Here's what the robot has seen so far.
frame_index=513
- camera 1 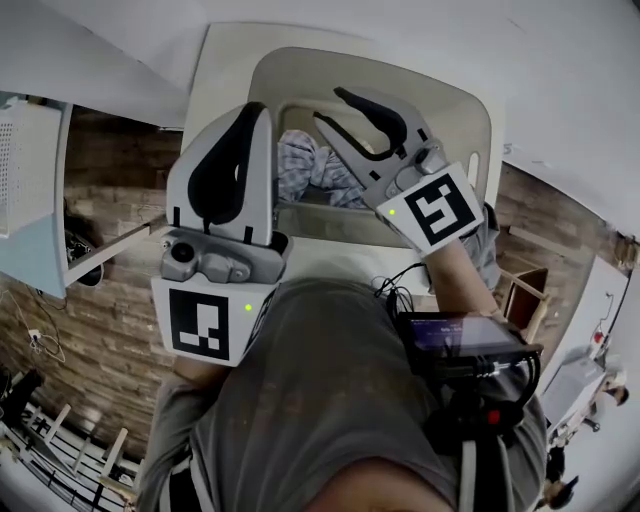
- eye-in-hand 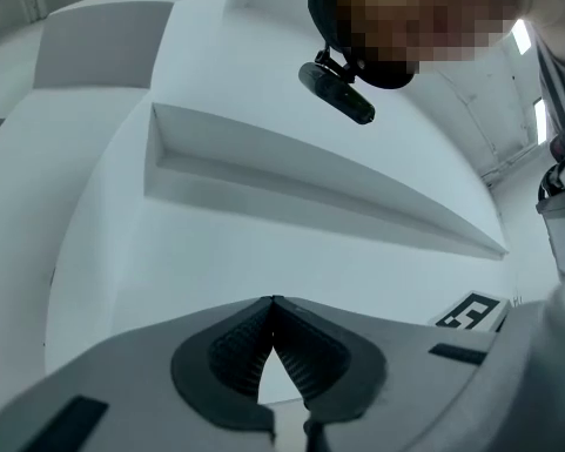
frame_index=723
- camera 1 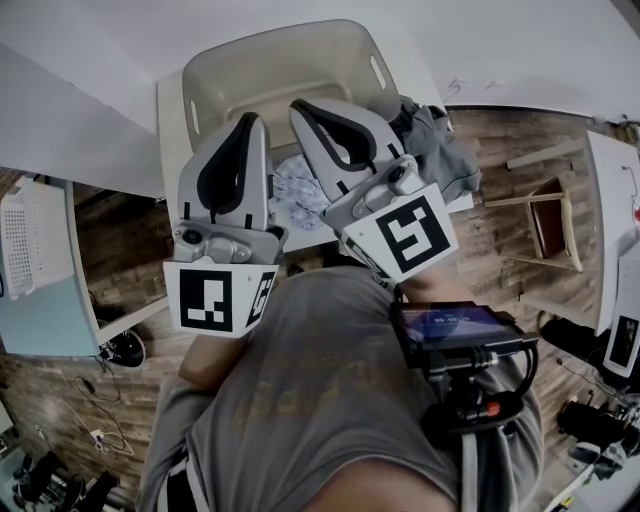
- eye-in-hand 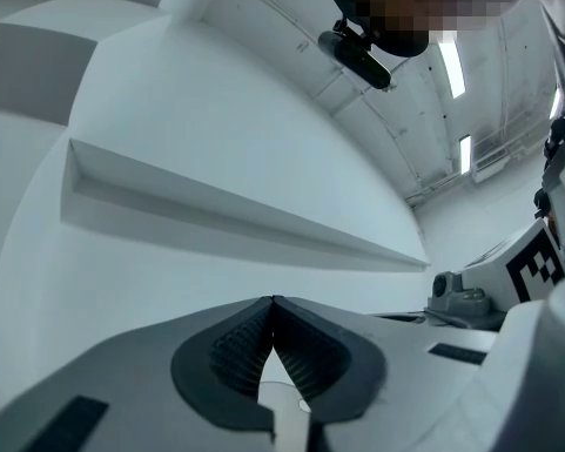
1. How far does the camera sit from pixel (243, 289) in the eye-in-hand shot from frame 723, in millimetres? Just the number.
557
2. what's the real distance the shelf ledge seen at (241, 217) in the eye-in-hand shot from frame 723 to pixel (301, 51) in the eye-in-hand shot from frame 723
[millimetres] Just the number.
1647
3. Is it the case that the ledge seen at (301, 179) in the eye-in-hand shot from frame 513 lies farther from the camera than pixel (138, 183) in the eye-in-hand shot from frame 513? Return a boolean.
true
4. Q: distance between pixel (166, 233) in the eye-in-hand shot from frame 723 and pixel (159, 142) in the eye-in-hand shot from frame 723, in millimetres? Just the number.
249
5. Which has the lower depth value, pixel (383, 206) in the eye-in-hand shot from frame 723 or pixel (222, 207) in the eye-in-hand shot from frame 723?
pixel (222, 207) in the eye-in-hand shot from frame 723
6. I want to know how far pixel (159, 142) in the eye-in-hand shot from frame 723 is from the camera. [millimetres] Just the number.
354
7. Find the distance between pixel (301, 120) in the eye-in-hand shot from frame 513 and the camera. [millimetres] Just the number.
405
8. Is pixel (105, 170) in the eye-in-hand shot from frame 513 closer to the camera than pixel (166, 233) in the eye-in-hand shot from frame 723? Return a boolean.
true
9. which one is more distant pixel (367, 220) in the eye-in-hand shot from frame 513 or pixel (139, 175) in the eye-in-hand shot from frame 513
pixel (367, 220) in the eye-in-hand shot from frame 513
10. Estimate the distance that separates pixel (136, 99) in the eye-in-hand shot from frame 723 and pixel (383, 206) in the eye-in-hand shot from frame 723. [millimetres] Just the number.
1962
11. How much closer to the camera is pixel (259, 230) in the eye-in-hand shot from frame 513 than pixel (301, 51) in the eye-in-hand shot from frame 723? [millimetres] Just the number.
719
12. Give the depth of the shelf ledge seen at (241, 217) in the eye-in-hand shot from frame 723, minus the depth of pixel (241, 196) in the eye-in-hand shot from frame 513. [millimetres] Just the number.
162
